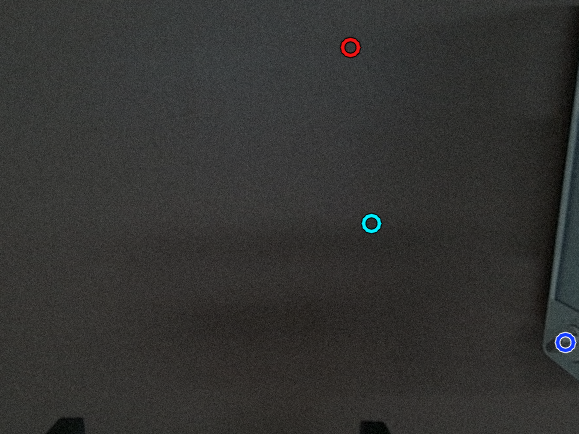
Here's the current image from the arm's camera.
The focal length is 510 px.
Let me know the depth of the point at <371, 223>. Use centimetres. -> 55.3 cm.
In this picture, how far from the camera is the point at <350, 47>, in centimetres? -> 52.3 cm.
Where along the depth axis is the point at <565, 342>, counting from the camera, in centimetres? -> 49.4 cm.
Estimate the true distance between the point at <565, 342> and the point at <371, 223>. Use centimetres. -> 22.1 cm.
